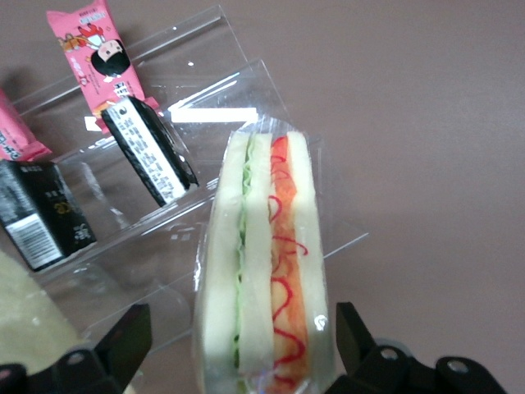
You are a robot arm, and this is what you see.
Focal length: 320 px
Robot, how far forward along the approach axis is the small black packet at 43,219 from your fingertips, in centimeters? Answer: 5.2 centimeters
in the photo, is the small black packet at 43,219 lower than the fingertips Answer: no
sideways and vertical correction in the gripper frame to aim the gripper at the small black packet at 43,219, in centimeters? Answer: left 13.6 centimeters, up 3.2 centimeters
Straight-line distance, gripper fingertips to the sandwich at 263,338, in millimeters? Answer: 38 millimeters
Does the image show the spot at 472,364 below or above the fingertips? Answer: below
